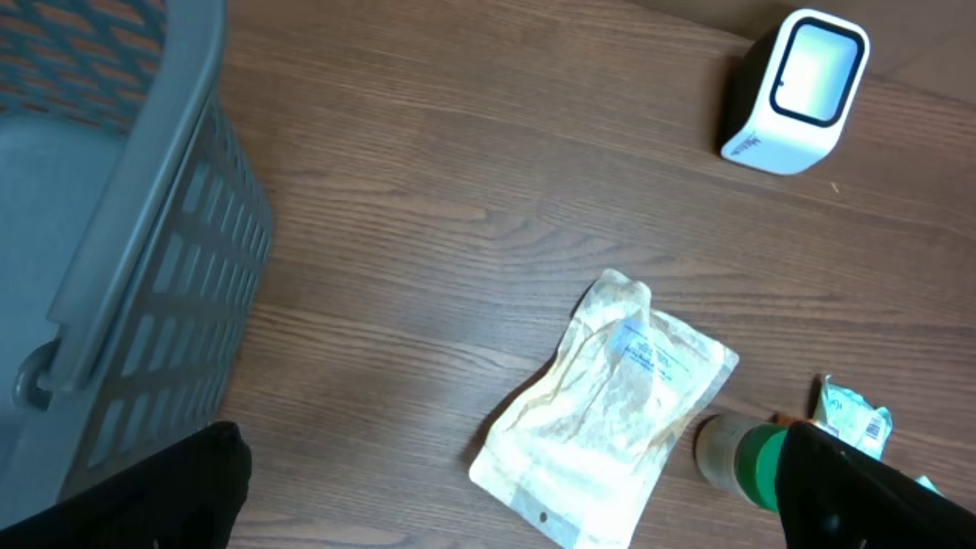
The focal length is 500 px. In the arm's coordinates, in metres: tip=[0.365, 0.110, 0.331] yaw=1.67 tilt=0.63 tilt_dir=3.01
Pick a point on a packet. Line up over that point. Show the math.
Packet: at (584, 435)
Spot straight below the gripper: (421, 376)
Error right in the picture ≈ 0.136 m
Error up in the picture ≈ -0.046 m
Picture right, in the arm's axes = (cos(yaw), sin(yaw)) = (cos(1.67), sin(1.67)) = (-0.099, 0.995)
Picture up, in the arm's axes = (-sin(yaw), cos(yaw)) = (-0.995, -0.099)
Move = error right × picture right + error up × picture up = 0.136 × (-0.099, 0.995) + (-0.046) × (-0.995, -0.099) = (0.032, 0.140) m
Goal = tip + move = (0.365, 0.110) + (0.032, 0.140) = (0.397, 0.250) m
Length of the move = √(0.032² + 0.140²) = 0.144 m
Lined up to begin with (within 0.02 m)? 0.144 ≥ 0.02, so no
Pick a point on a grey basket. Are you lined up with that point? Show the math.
Grey basket: at (138, 212)
Spot straight below the gripper: (421, 376)
Error right in the picture ≈ -0.102 m
Error up in the picture ≈ 0.062 m
Picture right, in the arm's axes = (cos(yaw), sin(yaw)) = (cos(1.67), sin(1.67)) = (-0.099, 0.995)
Picture up, in the arm's axes = (-sin(yaw), cos(yaw)) = (-0.995, -0.099)
Move = error right × picture right + error up × picture up = -0.102 × (-0.099, 0.995) + 0.062 × (-0.995, -0.099) = (-0.052, -0.108) m
Goal = tip + move = (0.365, 0.110) + (-0.052, -0.108) = (0.313, 0.002) m
Length of the move = √((-0.052)² + (-0.108)²) = 0.120 m
Lined up (within 0.02 m)? 0.120 ≥ 0.02, so no
